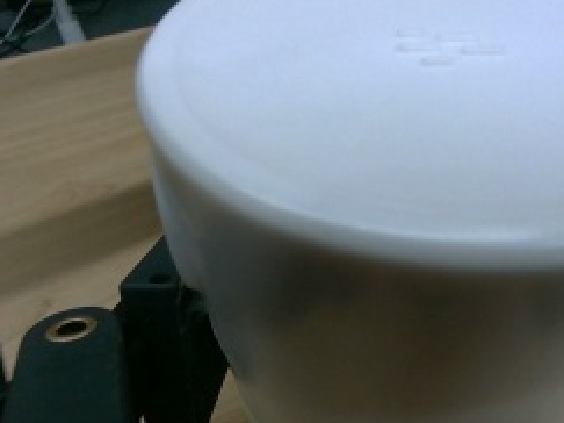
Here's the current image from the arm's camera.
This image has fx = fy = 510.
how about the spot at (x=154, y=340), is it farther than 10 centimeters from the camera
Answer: no
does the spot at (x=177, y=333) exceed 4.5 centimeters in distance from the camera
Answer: yes
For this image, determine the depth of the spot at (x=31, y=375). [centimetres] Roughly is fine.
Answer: 7
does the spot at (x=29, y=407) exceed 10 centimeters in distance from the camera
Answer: no
